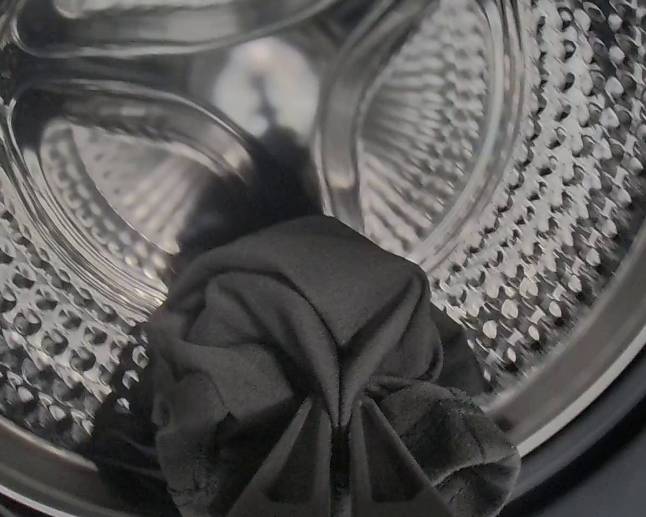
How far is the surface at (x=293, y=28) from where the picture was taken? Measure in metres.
0.161
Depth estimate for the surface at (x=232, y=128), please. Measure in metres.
0.199
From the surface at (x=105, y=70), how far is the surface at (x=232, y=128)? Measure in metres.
0.119
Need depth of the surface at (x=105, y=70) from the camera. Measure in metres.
0.160
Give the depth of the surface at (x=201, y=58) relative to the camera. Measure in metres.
0.166
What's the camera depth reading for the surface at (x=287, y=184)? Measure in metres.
0.224
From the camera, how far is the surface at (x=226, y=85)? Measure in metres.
0.181
